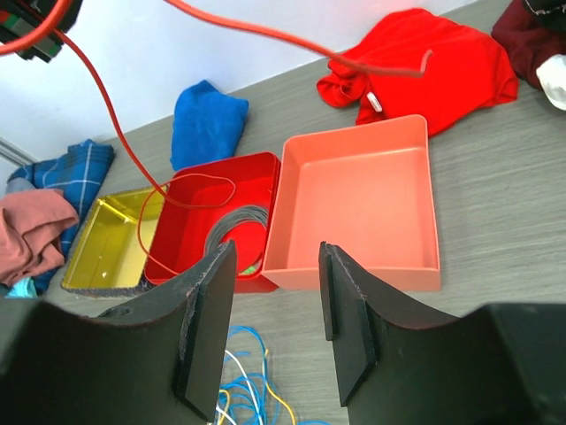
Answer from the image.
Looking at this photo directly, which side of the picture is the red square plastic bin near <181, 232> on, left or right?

left

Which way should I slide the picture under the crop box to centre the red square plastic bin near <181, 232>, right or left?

right

